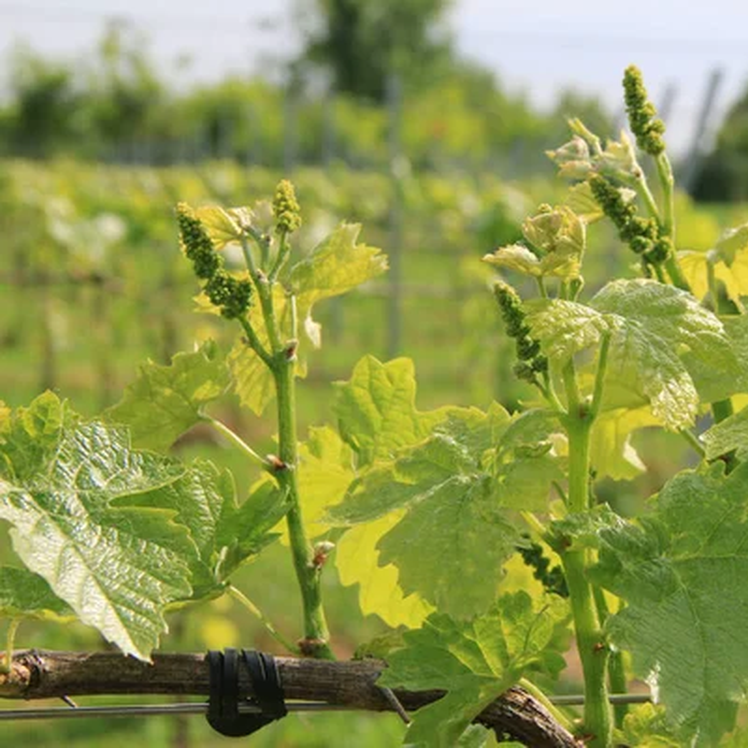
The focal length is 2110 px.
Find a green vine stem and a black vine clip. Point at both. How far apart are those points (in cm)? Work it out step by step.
Green vine stem: pixel (294, 515), depth ≈ 77.2 cm
Black vine clip: pixel (230, 696), depth ≈ 74.3 cm
Difference in the image plane ≈ 6.5 cm
Depth difference = 77.2 - 74.3 = 2.9 cm
Straight-line distance = √(difference in the image plane² + depth difference²) = √(6.5² + 2.9²) = 7.1 cm
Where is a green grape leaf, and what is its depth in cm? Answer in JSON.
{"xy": [719, 586], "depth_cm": 70.7}
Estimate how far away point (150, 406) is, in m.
0.799
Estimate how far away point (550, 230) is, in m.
0.726
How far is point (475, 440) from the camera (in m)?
0.727
